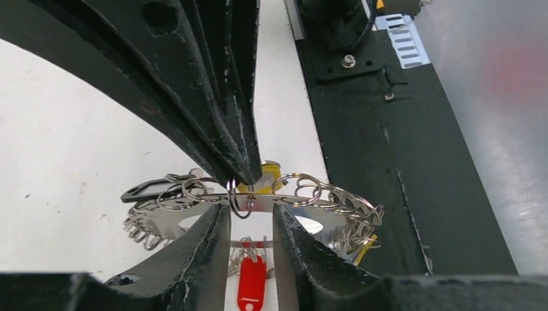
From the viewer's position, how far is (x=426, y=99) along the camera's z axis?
1.161 ft

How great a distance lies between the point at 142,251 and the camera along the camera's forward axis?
0.307m

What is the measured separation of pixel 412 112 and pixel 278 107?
127 millimetres

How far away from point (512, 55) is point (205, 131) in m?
0.376

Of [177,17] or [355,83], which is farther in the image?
[355,83]

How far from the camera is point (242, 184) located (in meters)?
0.147

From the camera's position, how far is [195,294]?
0.063m

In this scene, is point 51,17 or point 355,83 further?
point 355,83

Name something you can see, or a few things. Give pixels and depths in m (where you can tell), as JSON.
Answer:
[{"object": "keyring", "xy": [328, 203]}, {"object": "red key", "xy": [251, 284], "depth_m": 0.277}, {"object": "yellow tag", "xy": [268, 169], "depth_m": 0.155}]

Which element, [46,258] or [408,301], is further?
[46,258]

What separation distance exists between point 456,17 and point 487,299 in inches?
16.95

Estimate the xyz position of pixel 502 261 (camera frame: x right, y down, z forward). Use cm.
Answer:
(18.1, 8.5, 29.1)

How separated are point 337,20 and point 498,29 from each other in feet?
0.543

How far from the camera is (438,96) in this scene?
0.354 meters

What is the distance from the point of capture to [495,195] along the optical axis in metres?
0.314

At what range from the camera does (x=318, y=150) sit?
337 millimetres

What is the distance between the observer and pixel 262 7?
413mm

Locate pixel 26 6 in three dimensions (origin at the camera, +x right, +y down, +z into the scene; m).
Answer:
(-0.052, -0.031, 0.072)
